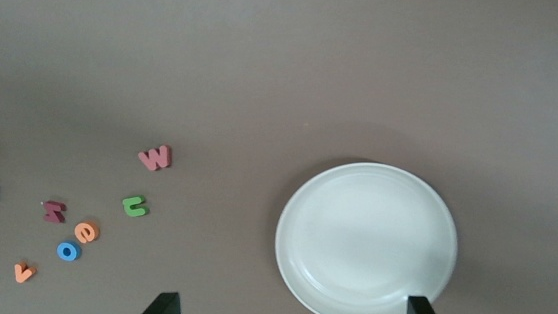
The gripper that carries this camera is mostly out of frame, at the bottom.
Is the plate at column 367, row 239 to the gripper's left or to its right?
Right, as far as I can tell.
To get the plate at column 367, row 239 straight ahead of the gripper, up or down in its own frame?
It's down in the gripper's frame.
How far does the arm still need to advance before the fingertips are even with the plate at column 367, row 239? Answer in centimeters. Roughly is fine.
28cm or so.
